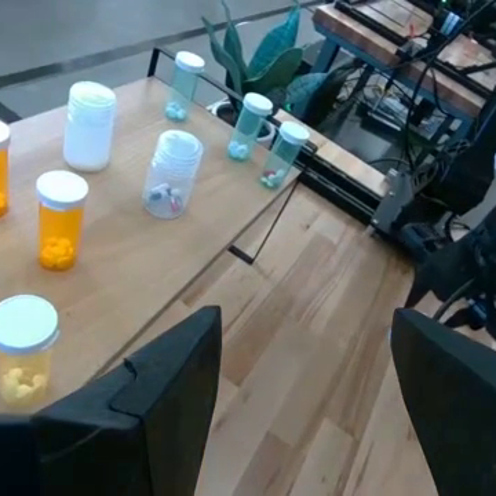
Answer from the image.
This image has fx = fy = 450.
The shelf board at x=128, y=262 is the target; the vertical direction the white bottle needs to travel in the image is down.
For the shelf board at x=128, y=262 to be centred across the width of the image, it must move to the right.
